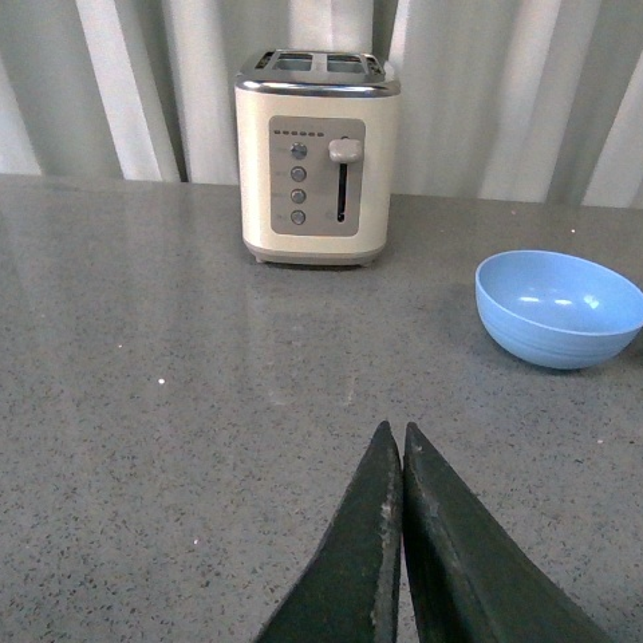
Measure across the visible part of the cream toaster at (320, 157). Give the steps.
Real size ≈ 14.2 cm
Endpoints: (239, 153), (393, 161)
Apparent size = √((393 − 239)² + (161 − 153)²) = 154 px
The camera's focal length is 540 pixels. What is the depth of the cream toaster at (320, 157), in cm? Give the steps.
Depth = focal length × real size / apparent size = 540 × 14.2 / 154 = 49.8 cm
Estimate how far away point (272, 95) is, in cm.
45.4
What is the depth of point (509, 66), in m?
0.671
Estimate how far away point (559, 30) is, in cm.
64.3
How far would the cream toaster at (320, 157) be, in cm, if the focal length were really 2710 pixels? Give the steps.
Depth = focal length × real size / apparent size = 2710 × 14.2 / 154 = 249.9 cm
